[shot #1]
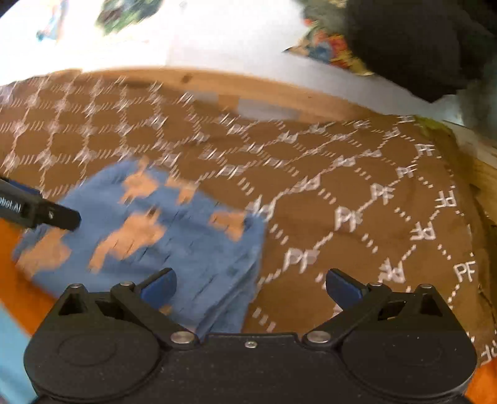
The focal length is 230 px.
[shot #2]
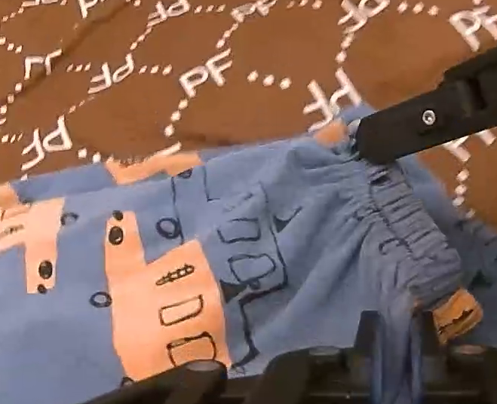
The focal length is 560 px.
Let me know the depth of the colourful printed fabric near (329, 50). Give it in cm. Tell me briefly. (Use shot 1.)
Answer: 45.0 cm from the camera.
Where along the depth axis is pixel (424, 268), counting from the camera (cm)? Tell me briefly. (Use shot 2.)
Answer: I'd estimate 14.7 cm.
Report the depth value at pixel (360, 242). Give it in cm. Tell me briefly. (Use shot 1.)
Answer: Estimated at 22.4 cm.
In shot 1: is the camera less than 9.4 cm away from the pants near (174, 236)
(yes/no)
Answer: no
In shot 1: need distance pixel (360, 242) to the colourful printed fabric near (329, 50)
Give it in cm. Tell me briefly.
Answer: It comes to 49.8 cm.
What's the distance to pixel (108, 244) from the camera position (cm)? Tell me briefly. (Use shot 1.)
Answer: It's about 17.3 cm away.
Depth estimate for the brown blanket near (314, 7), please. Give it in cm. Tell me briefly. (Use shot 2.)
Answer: 33.2 cm.
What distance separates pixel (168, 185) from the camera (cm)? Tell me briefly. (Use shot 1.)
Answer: Close to 26.2 cm.
